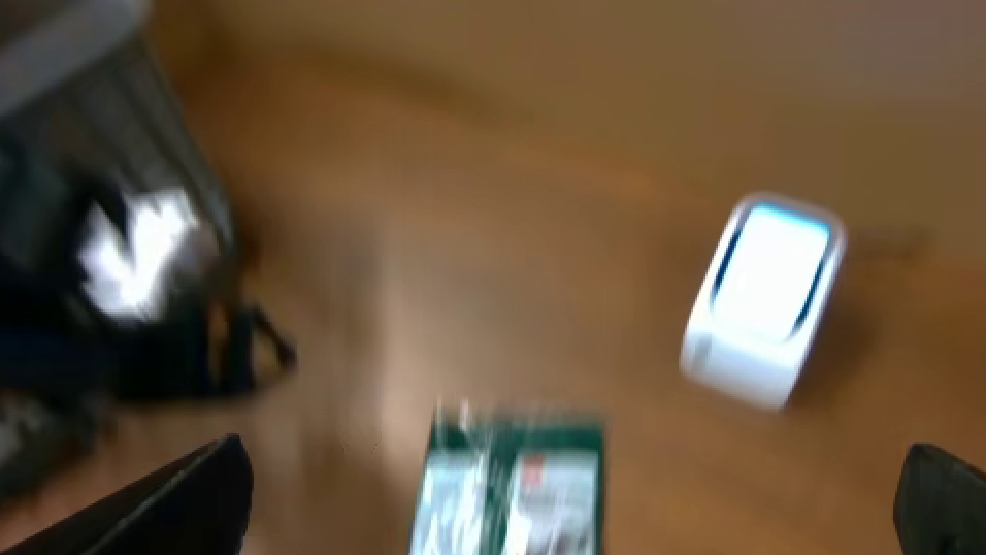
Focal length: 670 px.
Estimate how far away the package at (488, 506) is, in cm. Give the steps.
Actual size ~ 13.9 cm
Endpoints: (420, 504), (601, 510)
Size in pixels = sqrt((601 - 420)**2 + (510 - 504)**2) = 181 px
Depth = focal length * actual size / size in pixels = 670 * 13.9 / 181 = 51.5 cm
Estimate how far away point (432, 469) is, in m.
0.527
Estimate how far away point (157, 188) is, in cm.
54.5
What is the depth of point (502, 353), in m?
0.592
